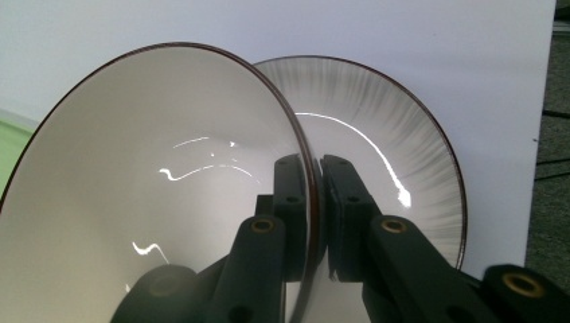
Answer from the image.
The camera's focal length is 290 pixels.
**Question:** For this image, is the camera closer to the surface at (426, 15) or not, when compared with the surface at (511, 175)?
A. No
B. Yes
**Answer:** A. No

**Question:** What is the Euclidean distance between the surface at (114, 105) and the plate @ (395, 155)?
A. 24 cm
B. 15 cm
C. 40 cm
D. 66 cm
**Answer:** B. 15 cm

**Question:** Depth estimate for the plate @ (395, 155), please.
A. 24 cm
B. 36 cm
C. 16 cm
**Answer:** C. 16 cm

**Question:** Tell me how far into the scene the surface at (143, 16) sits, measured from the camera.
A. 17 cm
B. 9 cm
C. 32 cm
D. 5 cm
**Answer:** C. 32 cm

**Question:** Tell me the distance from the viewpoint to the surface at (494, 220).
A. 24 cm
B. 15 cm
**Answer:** B. 15 cm

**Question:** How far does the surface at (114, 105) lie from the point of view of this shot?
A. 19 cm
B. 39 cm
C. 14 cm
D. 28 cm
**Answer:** C. 14 cm

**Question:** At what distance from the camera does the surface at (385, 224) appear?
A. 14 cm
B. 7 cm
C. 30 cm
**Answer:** B. 7 cm

